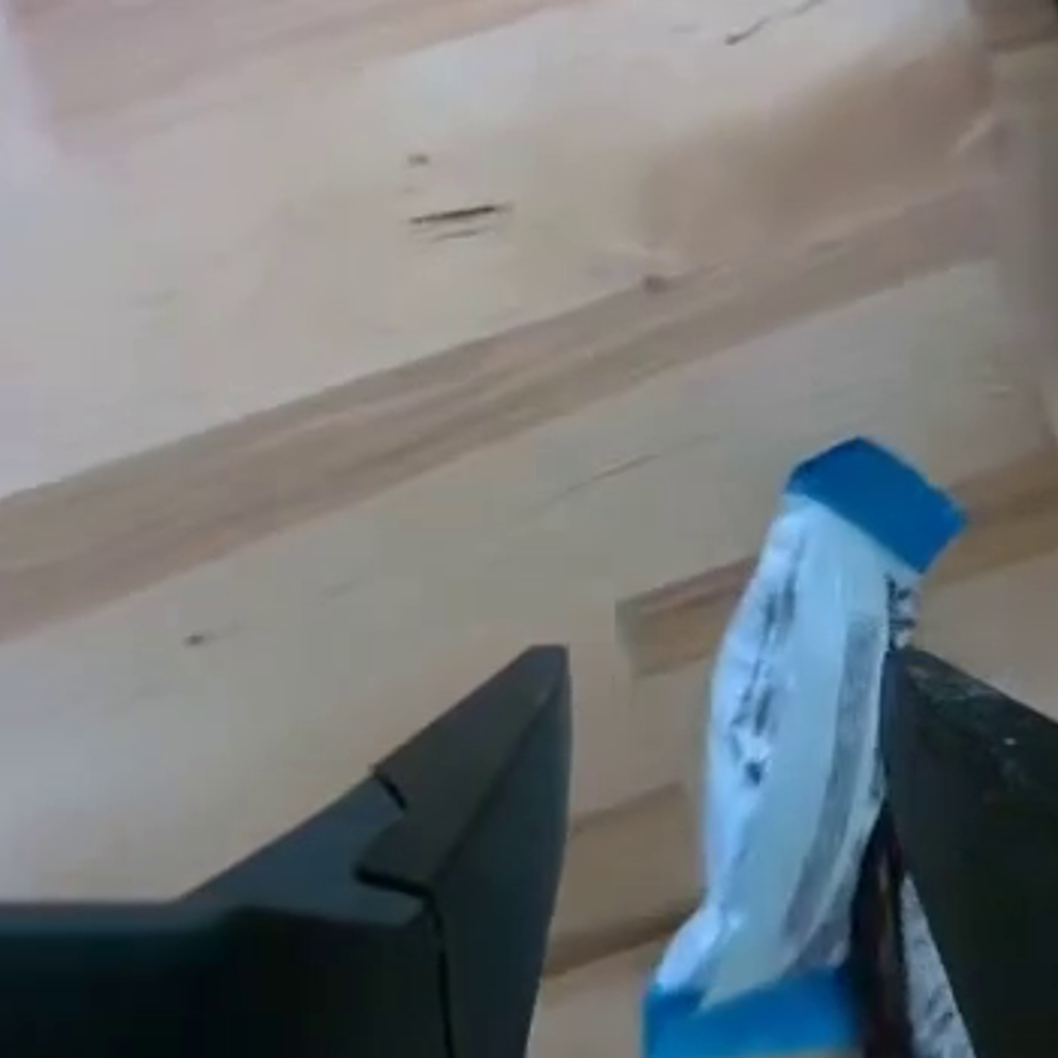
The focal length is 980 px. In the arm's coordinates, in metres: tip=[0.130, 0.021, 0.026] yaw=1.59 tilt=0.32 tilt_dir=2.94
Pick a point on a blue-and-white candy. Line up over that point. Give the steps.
Blue-and-white candy: pixel (800, 752)
Spot straight below the gripper: (718, 662)
Offset right in the image ≈ 0.010 m
Offset up in the image ≈ -0.010 m
Image right, in the arm's axes = (cos(yaw), sin(yaw)) = (cos(1.59), sin(1.59)) = (-0.019, 1.000)
Image up, in the arm's axes = (-sin(yaw), cos(yaw)) = (-1.000, -0.019)
Move = offset right · image right + offset up · image up = 0.010 · (-0.019, 1.000) + (-0.010) · (-1.000, -0.019) = (0.010, 0.010) m
Goal = tip + move = (0.130, 0.021) + (0.010, 0.010) = (0.140, 0.031) m
Distance to move = √(0.010² + 0.010²) = 0.014 m
Lined up before the move (within 0.02 m)? 0.014 < 0.02, so yes
